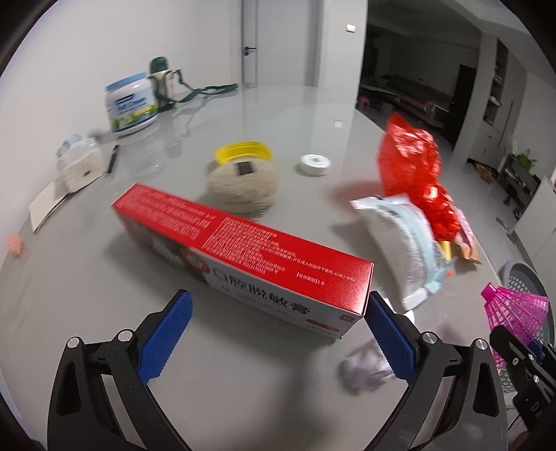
Question: For this image, is the camera closer to pixel [406, 255] or not, when compared with pixel [260, 71]?
Answer: yes

Question: Is pixel [438, 125] farther from the camera than pixel [381, 291], or is it the other way around?
Answer: pixel [438, 125]

Question: How far back from the lens is pixel [280, 320]?
Answer: approximately 5.8 inches

